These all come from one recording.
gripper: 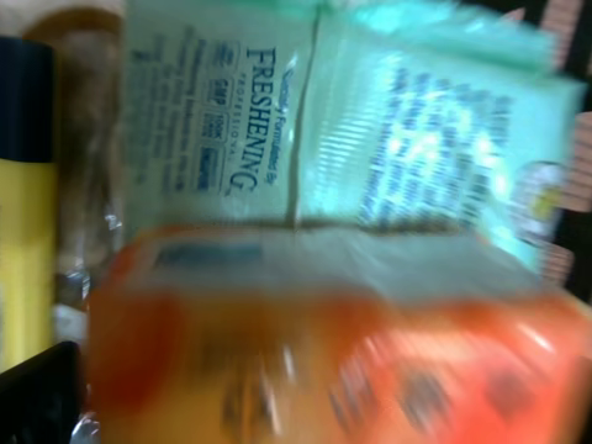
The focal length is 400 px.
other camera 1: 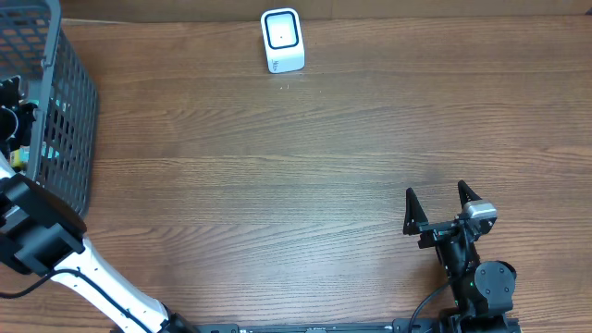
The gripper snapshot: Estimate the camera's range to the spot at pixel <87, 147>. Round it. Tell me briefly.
Depth: 13 centimeters.
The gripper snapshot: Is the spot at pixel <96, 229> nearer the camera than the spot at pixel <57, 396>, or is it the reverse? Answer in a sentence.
That's the spot at pixel <57, 396>.
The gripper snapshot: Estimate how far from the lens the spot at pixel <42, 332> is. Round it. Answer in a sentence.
The spot at pixel <42, 332> sits about 13 centimeters away.
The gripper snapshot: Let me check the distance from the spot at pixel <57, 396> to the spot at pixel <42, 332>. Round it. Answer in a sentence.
It's about 6 centimeters.
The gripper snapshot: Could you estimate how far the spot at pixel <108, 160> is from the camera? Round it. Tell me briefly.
Roughly 13 centimeters.
